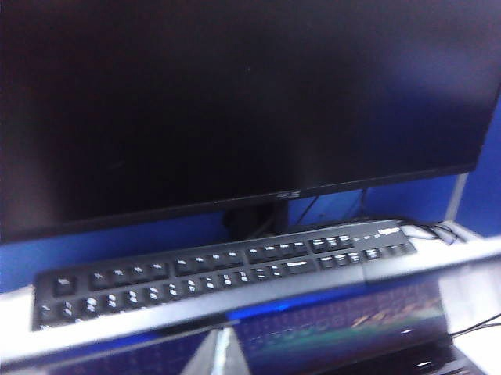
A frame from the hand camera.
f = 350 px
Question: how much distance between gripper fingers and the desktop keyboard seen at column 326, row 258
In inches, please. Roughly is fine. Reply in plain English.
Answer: The separation between the fingertips and the desktop keyboard seen at column 326, row 258 measures 14 in.

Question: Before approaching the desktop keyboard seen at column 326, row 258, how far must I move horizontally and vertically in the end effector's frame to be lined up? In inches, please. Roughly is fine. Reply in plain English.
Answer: The alignment correction needed for the desktop keyboard seen at column 326, row 258 in gripper coordinates is 4 in to the right and 8 in down.

